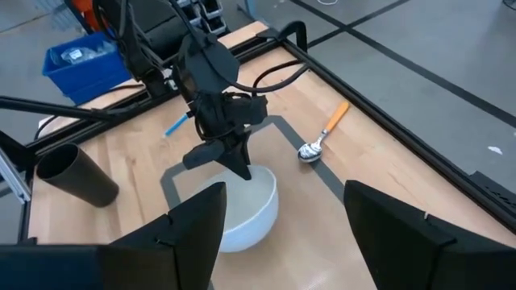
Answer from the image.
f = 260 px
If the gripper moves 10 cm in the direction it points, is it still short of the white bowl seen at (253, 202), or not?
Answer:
Yes
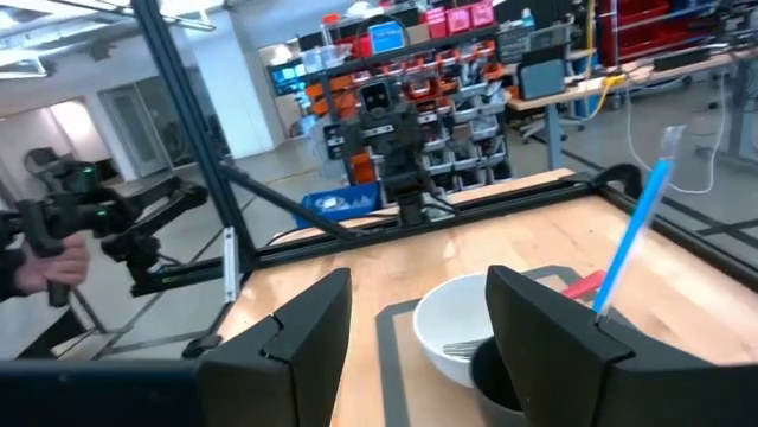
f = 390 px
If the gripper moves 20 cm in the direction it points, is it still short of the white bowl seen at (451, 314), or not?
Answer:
Yes
